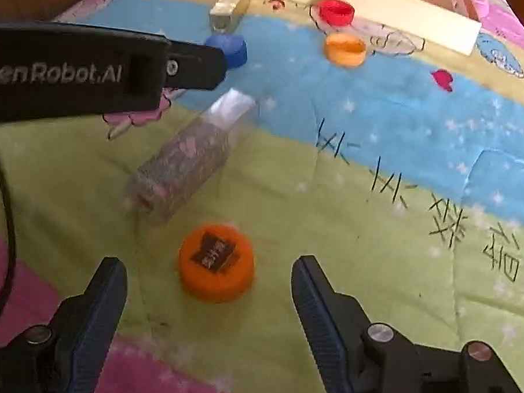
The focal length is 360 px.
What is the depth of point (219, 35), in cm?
23.6
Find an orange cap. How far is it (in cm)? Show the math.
Position in the image: (216, 257)
Endpoints: (216, 224), (216, 302)
Size in the image = 302 - 224 = 78 px
Real size ≈ 3.1 cm
Depth = focal length * real size / size in the image = 360 * 3.1 / 78 = 14.3 cm
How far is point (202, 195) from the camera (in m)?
0.168
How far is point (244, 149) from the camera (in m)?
0.185
